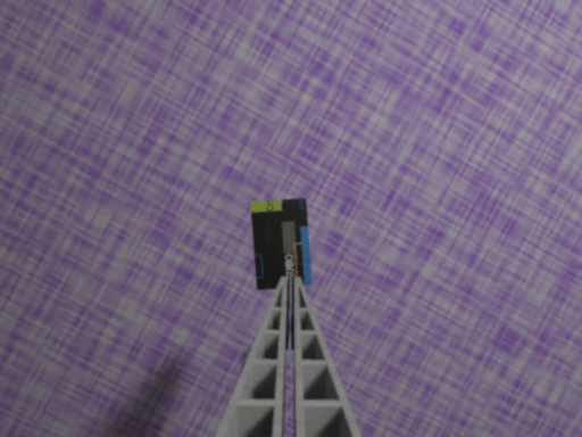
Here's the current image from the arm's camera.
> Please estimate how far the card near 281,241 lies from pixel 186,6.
23.8cm.
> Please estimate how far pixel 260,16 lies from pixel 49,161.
23.9cm.
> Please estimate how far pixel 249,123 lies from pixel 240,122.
0.9cm.
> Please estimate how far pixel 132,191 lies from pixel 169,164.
4.4cm.
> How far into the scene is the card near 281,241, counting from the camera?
33.3cm.
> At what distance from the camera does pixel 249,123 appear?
32.8cm.
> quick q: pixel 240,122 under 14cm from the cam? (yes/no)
No.
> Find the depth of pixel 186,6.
32.1cm.
